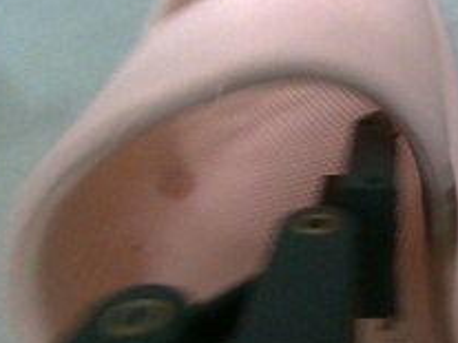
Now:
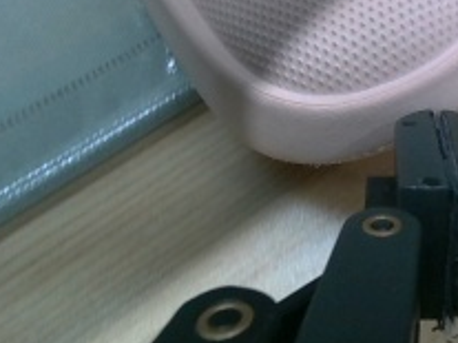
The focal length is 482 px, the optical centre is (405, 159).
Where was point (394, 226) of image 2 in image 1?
on the gripper
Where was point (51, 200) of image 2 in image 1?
out of view
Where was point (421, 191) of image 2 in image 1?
on the gripper
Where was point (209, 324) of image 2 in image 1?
on the gripper
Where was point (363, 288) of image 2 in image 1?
on the gripper
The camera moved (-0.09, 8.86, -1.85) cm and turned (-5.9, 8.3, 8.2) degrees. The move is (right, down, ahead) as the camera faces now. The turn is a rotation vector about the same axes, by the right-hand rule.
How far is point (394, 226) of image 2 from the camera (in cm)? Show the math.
Match in image 1: it moves with the camera, so can't triangulate
Depth ≈ 7.5 cm
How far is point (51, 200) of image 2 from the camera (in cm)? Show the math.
Match in image 1: out of view, so can't triangulate
Depth ≈ 13.7 cm
